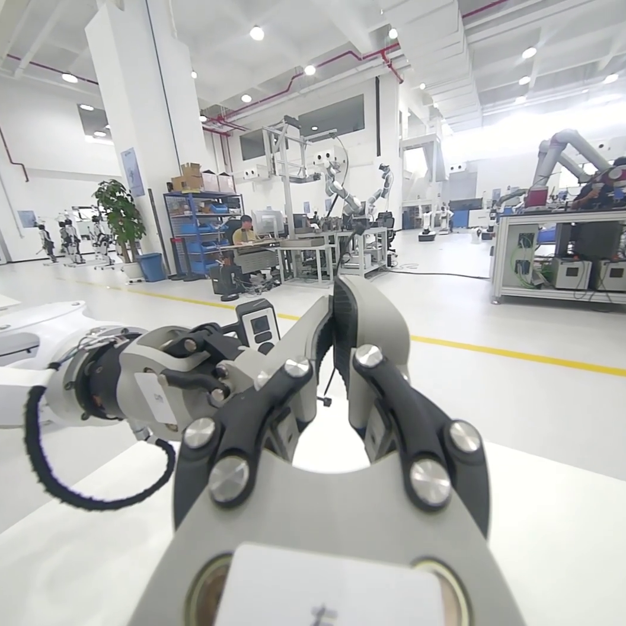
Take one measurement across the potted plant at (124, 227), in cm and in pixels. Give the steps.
Actual size: about 47.8 cm
Endpoints: (113, 232), (142, 221)
Apparent size = sqrt((142 - 113)^2 + (232 - 221)^2) = 31 px
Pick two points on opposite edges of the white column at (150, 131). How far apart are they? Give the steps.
Actual size: about 124.8 cm
Endpoints: (114, 141), (198, 119)
Apparent size = sqrt((198 - 114)^2 + (141 - 119)^2) = 87 px
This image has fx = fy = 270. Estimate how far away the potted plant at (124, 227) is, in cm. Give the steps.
Depth = focal length * actual size / apparent size = 270 * 47.8 / 31 = 416.3 cm
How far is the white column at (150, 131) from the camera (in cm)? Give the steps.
Depth = focal length * actual size / apparent size = 270 * 124.8 / 87 = 387.3 cm
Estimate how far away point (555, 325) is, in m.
2.248
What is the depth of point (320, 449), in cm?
43.9
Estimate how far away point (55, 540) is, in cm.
31.8
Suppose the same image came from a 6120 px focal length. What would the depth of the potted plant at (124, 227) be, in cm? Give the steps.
Depth = focal length * actual size / apparent size = 6120 * 47.8 / 31 = 9436.6 cm
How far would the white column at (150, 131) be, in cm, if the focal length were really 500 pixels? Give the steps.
Depth = focal length * actual size / apparent size = 500 * 124.8 / 87 = 717.2 cm
